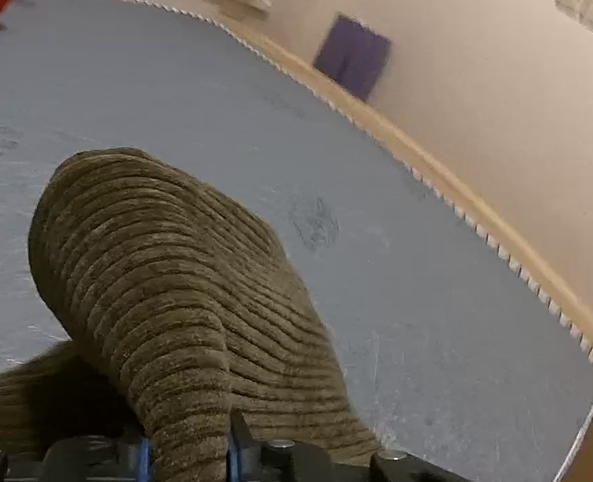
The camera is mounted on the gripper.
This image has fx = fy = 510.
direct distance pixel (103, 454)–pixel (10, 111) (m) = 0.558
more remote of pixel (43, 127) and pixel (103, 454) = pixel (43, 127)
pixel (583, 128) distance from viewpoint (m) = 1.254
pixel (405, 240)/pixel (321, 8) closer to camera = pixel (405, 240)
